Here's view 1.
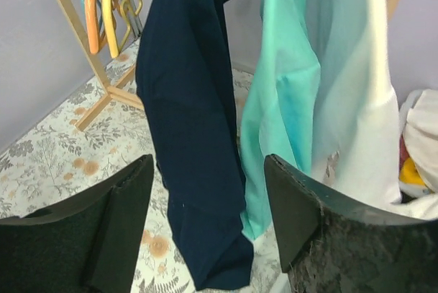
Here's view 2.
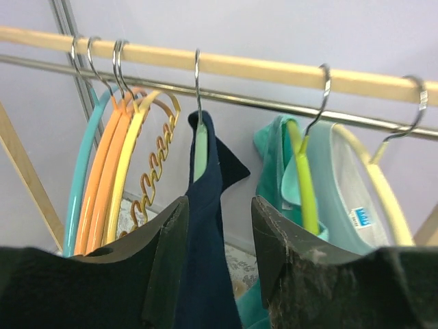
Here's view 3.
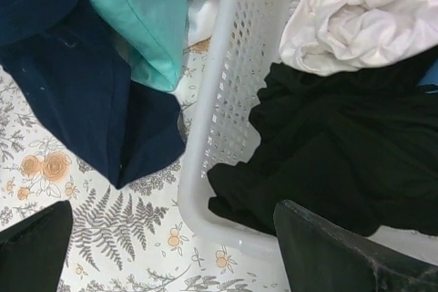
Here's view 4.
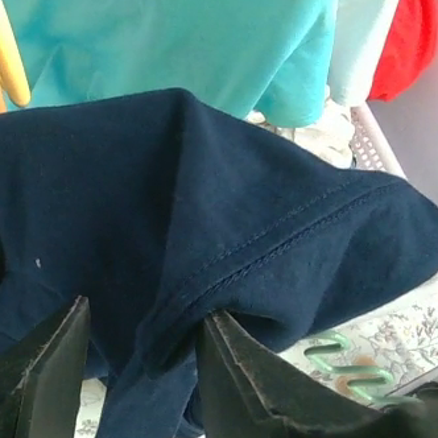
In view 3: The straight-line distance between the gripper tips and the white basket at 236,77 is 23 centimetres.
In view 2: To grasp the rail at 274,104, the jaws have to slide right.
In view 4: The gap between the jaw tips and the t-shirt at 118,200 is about 4 centimetres.
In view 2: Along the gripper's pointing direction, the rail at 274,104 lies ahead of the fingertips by 12 centimetres.
